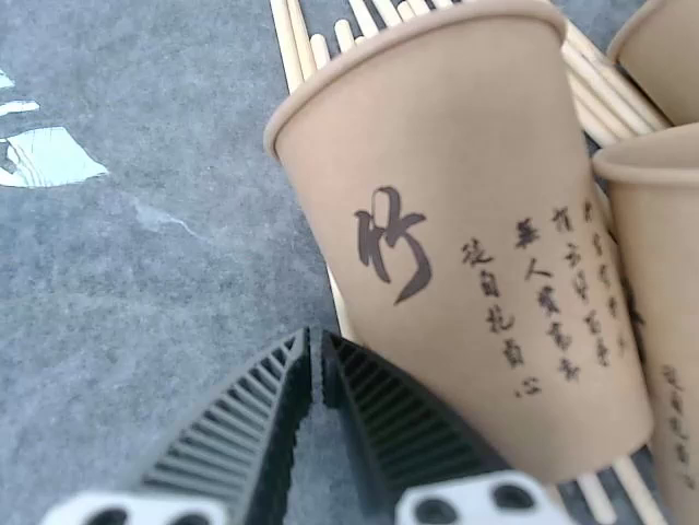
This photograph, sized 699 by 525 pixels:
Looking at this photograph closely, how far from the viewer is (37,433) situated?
144 millimetres

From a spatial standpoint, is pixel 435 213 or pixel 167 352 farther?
pixel 167 352

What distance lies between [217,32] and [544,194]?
0.139 m

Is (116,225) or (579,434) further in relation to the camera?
(116,225)

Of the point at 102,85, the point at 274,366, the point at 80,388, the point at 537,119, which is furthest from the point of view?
the point at 102,85

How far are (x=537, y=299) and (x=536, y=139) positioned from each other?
0.030m

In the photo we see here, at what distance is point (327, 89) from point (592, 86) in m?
0.118

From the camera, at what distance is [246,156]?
16.8 cm

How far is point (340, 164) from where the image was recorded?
0.100 meters

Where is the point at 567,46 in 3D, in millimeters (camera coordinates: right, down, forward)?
(77, -76, 173)

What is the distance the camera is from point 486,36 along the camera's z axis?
0.090 m

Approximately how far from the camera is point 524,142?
0.093 m

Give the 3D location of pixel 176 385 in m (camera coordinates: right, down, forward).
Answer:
(-0.052, 0.037, 0.148)

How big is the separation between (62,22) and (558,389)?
20.1 cm

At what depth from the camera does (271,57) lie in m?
0.178

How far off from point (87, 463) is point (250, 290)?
0.220 feet

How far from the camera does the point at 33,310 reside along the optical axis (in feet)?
0.502

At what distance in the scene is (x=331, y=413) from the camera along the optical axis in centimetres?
14.7

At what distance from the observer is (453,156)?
0.302 feet

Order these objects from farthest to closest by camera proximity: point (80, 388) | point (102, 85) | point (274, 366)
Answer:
point (102, 85), point (80, 388), point (274, 366)

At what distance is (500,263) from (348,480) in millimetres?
84

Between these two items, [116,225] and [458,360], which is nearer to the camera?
[458,360]

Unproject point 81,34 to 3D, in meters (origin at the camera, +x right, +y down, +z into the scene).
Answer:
(-0.096, -0.083, 0.178)
